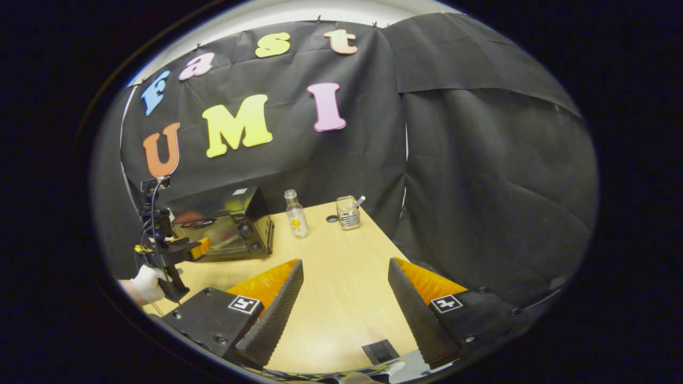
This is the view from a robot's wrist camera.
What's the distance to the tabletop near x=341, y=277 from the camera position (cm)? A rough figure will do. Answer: Relative to the camera, the tabletop near x=341, y=277 sits at a depth of 39 centimeters.
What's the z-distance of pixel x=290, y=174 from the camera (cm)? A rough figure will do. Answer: Relative to the camera, pixel x=290, y=174 sits at a depth of 78 centimeters.
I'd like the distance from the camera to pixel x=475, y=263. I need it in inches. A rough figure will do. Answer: The range from the camera to pixel x=475, y=263 is 22 inches.
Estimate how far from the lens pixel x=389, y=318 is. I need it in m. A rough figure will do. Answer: From where the picture was taken, pixel x=389, y=318 is about 0.26 meters away.
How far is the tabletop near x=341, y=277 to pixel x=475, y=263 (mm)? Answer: The segment joining the tabletop near x=341, y=277 and pixel x=475, y=263 has a length of 647 millimeters.
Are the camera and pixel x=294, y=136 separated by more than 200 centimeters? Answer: no
